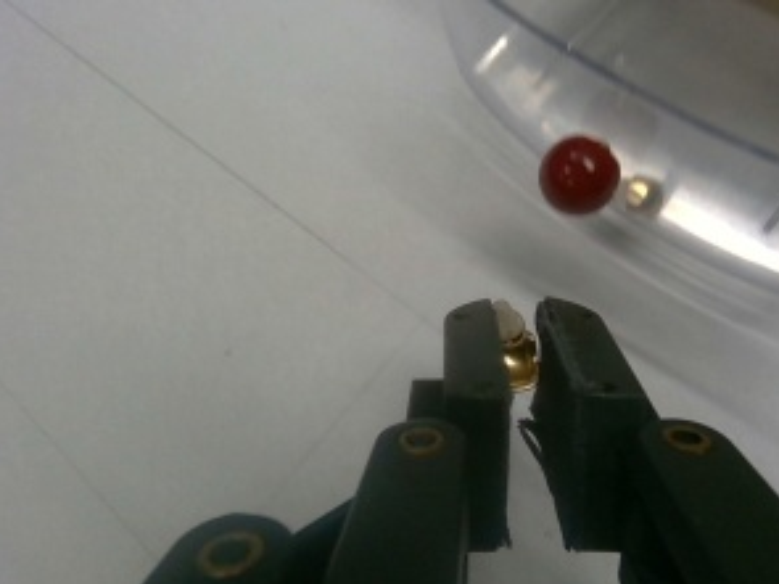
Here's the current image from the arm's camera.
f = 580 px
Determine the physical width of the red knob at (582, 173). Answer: The real-world width of the red knob at (582, 173) is close to 1.7 centimetres.
